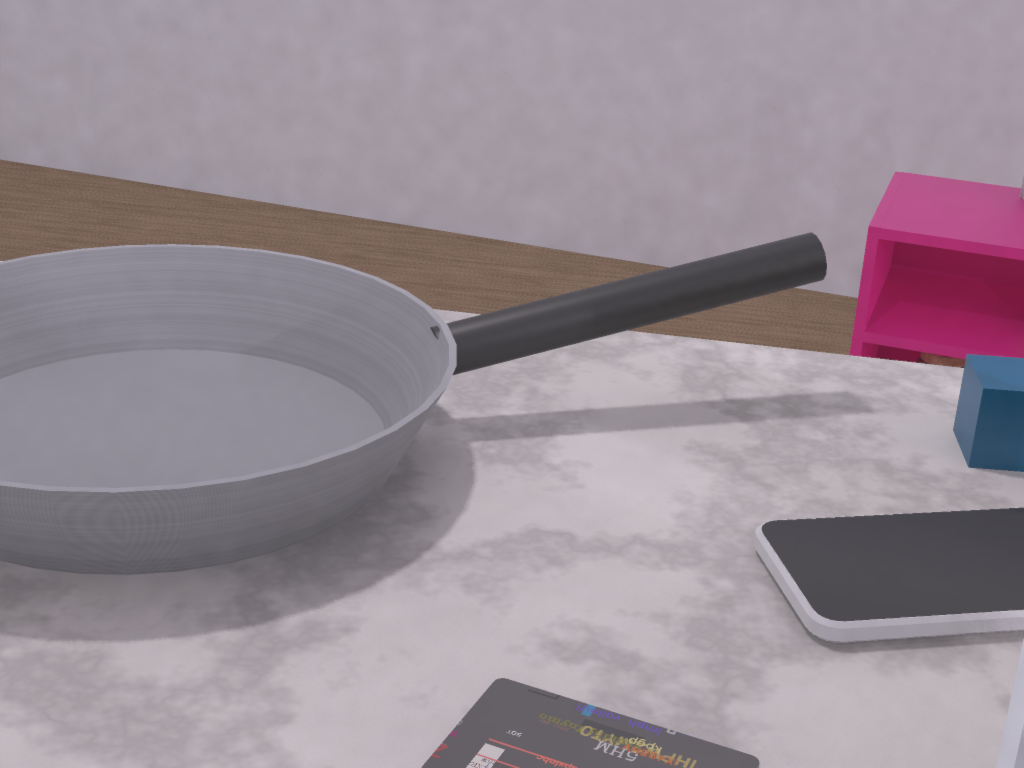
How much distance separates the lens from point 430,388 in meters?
0.604

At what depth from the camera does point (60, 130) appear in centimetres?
409.8

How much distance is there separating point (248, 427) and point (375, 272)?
114.92 inches

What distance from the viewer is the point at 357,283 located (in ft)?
2.242

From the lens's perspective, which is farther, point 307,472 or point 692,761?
point 307,472

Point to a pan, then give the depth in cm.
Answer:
(258, 389), 66.6 cm

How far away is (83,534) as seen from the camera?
51.1 centimetres

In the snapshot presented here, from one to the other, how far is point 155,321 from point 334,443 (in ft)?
0.429

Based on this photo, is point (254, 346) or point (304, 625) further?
point (254, 346)

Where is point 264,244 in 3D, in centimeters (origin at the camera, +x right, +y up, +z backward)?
(-58.8, 33.1, -367.0)

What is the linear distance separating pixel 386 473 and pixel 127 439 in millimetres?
114

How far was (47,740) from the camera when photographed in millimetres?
447

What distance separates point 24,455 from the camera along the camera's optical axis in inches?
23.61

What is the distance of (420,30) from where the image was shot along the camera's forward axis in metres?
3.647

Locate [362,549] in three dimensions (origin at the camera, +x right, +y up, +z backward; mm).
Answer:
(-54, -59, -555)

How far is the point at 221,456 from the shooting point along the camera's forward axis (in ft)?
1.991

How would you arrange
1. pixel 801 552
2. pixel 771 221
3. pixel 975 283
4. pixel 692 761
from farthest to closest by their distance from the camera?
pixel 771 221 > pixel 975 283 > pixel 801 552 > pixel 692 761

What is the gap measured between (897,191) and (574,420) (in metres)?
1.396
